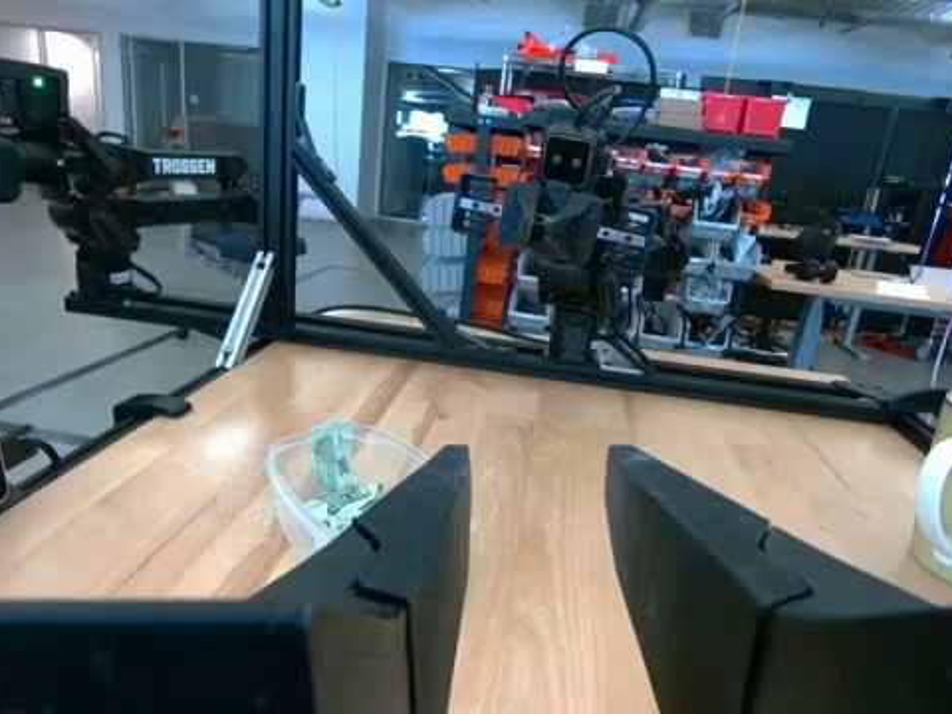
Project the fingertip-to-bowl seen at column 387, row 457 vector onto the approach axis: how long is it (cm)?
34.5 centimetres in the pointing direction.

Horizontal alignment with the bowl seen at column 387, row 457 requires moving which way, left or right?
My answer: left.

